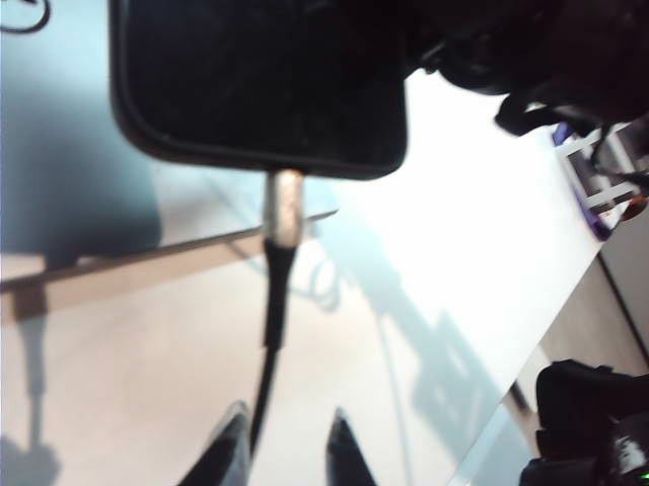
Give me the in-plane correction for aiming the gripper at the phone. Measure in centimeters. Use a full sentence.
=> Aiming the tool tip at the phone without moving forward requires 1.5 centimeters to the left and 6.0 centimeters up.
How far does the TCP still need to travel forward to reach the level of the phone? Measure in centimeters. Use a full sentence.
=> Along the gripper's pointing direction, the phone lies ahead of the fingertips by 4.6 centimeters.
